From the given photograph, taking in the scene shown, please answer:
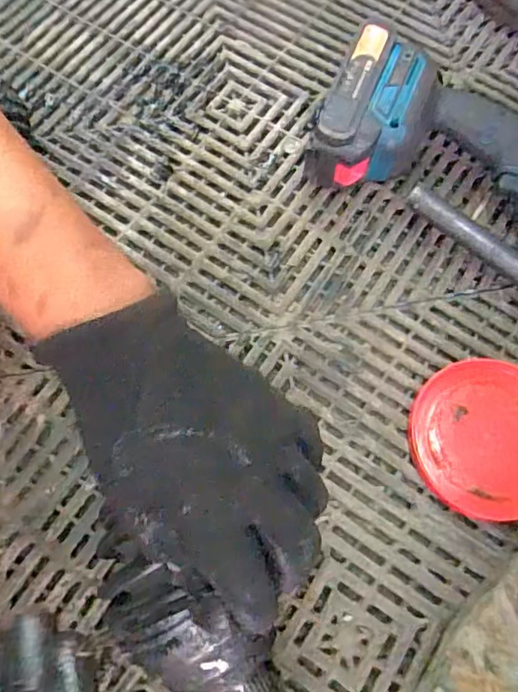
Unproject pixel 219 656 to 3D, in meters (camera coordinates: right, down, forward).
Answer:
(-0.018, 0.148, 0.290)

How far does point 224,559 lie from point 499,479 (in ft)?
0.701

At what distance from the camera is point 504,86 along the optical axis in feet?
1.509

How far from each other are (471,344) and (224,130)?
260mm

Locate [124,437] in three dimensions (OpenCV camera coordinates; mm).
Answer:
(-54, 36, 235)

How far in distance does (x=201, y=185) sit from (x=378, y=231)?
14.5cm

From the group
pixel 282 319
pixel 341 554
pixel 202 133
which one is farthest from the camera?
pixel 202 133

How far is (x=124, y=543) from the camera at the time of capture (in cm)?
30.5

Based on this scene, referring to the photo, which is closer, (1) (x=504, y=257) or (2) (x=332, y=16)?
(1) (x=504, y=257)

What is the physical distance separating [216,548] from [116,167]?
325 mm

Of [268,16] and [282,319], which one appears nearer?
[282,319]

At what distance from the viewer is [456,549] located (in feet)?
1.205

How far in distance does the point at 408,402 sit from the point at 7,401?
0.278 meters

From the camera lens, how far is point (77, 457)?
39.5 centimetres

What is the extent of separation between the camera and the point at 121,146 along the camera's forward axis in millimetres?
457

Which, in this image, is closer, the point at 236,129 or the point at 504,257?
the point at 504,257

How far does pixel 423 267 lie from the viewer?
1.387 ft

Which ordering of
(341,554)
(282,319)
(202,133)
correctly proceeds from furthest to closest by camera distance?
(202,133), (282,319), (341,554)

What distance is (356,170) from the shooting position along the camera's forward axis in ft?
1.336

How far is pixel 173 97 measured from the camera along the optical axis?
1.535ft

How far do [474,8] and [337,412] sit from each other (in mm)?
389

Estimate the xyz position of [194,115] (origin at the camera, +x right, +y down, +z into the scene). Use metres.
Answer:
(-0.054, -0.195, 0.463)

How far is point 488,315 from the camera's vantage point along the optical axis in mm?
411
